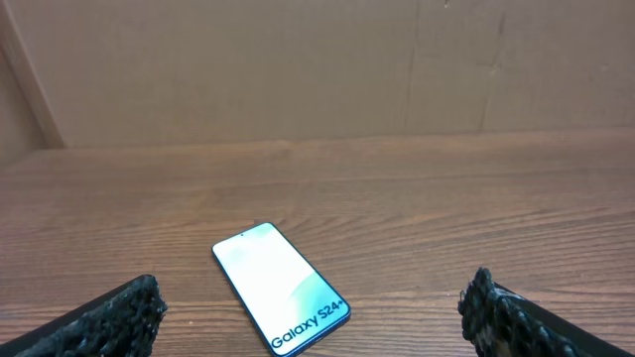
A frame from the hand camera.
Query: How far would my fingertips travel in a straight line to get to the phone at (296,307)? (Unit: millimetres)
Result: Measured at the fingertips, my distance to the phone at (296,307) is 199 mm.
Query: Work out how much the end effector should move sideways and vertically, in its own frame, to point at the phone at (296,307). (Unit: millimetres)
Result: The sideways and vertical offset from the gripper's axis to the phone at (296,307) is 19 mm to the left and 150 mm down.
